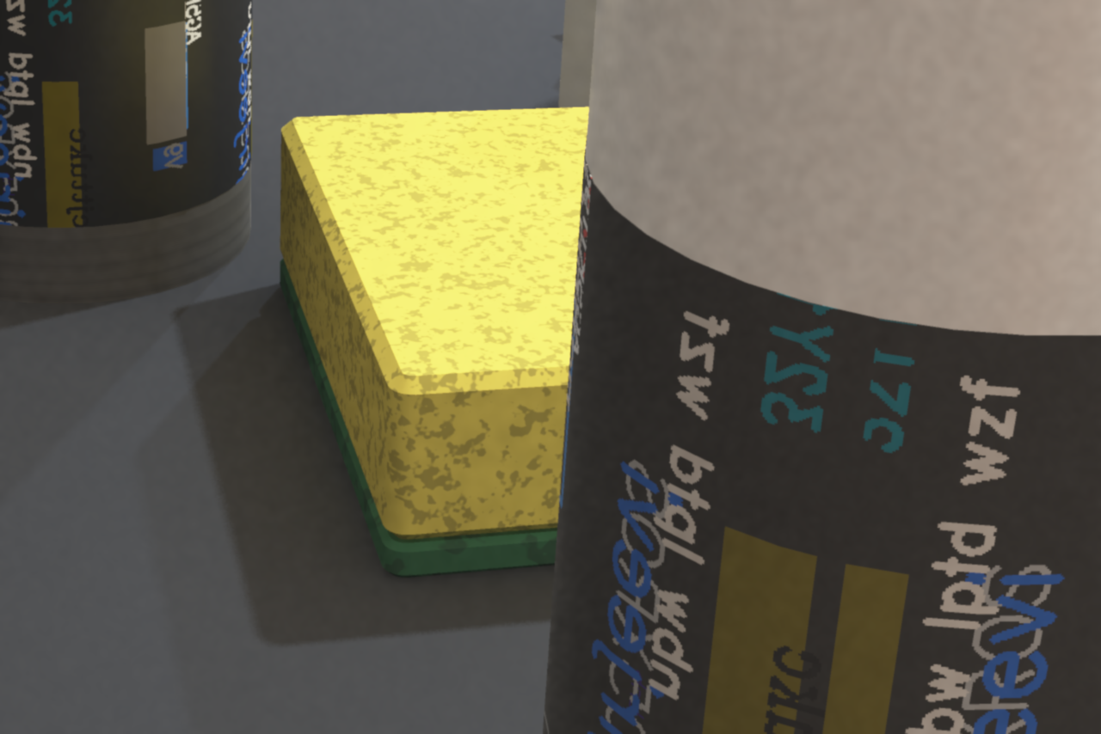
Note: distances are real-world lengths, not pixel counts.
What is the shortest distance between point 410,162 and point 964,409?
9.66 inches

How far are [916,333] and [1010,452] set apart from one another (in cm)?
1.2

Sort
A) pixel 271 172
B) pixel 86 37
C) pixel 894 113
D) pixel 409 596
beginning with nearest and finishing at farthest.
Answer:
pixel 894 113
pixel 409 596
pixel 86 37
pixel 271 172

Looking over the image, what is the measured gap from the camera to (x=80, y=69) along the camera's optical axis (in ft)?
1.32

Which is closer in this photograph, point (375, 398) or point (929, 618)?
point (929, 618)

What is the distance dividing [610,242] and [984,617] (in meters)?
0.04

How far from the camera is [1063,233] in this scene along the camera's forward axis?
0.534 feet

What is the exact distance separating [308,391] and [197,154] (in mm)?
55

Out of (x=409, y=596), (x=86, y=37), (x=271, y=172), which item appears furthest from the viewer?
(x=271, y=172)

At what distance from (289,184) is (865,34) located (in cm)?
26.4

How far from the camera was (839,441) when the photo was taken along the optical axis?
17.2 centimetres

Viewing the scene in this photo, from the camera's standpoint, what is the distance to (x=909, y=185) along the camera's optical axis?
162 millimetres

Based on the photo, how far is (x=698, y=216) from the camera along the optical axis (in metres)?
0.17

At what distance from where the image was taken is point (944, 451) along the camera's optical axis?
17.1 cm

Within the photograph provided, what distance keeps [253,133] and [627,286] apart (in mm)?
331

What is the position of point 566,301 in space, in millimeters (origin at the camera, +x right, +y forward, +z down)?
(2, 359, -10)

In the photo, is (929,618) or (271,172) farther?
(271,172)

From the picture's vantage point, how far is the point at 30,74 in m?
0.40

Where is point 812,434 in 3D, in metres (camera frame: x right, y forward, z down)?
(0.019, 0.173, 0.005)

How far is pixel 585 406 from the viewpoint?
193mm

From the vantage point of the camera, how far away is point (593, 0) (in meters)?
0.49

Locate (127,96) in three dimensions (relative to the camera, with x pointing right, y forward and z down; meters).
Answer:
(-0.074, 0.409, -0.047)

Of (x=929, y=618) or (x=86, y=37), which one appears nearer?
(x=929, y=618)
